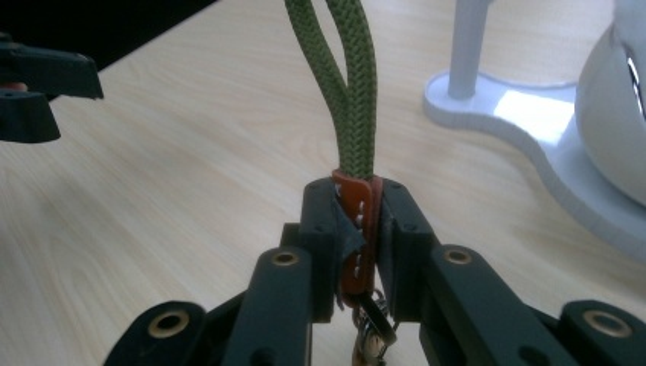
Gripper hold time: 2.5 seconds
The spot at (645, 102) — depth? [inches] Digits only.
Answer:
5.2
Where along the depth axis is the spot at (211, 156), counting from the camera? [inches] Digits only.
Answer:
11.5
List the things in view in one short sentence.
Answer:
A black gripper holds a cord strap with a leather piece and metal clasp above a wooden table, with a white object and another black jaw-like part nearby.
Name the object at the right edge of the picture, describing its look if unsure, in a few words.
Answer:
A glossy white rounded object
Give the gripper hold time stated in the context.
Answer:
2.5 seconds
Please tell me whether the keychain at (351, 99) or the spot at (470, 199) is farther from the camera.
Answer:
spot at (470, 199)
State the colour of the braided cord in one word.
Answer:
Green
